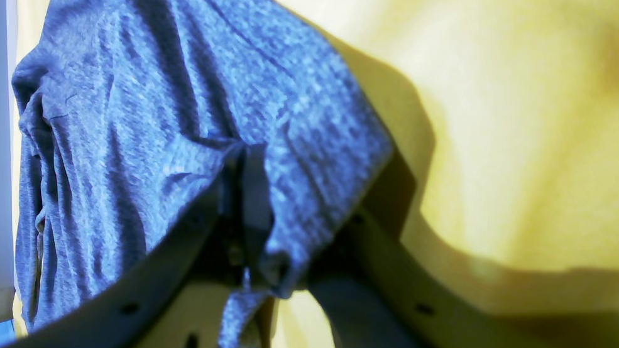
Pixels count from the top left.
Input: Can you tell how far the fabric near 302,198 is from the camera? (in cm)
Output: 8.4 cm
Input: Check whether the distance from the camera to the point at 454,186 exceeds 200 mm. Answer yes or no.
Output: no
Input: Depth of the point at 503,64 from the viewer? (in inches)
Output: 3.3 in
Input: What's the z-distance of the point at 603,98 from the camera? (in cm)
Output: 7.3 cm
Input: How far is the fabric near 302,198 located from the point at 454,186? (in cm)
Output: 4.1 cm
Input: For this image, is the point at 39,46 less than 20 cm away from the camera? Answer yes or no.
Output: no
